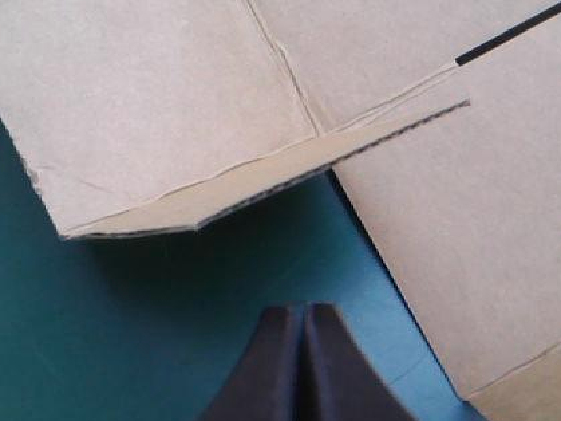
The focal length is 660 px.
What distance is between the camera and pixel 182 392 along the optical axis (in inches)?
8.89

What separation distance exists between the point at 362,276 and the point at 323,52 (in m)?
0.092

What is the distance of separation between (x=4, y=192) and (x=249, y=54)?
107mm

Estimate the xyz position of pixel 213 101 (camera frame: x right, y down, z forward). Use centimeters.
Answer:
(-2.5, -4.1, 25.0)

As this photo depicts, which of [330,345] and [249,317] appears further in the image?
[249,317]

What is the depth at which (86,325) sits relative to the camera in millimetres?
235

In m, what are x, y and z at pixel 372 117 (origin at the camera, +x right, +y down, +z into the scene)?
(0.036, -0.036, 0.255)

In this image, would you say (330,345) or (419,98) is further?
(419,98)

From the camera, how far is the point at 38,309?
237mm

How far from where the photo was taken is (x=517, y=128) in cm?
25.1

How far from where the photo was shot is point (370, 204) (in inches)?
9.55

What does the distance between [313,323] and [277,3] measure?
192 mm

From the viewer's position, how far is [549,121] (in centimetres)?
25.1

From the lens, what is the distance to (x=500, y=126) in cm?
25.1

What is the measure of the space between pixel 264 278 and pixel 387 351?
1.95 inches

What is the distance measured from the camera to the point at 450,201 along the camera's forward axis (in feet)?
0.795

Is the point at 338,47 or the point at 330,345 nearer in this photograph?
the point at 330,345

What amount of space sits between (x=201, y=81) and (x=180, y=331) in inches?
3.66

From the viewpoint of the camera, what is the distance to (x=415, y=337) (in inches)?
9.01

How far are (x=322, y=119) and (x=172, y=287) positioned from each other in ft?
0.279

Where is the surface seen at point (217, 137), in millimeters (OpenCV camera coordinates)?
(-23, -27, 246)
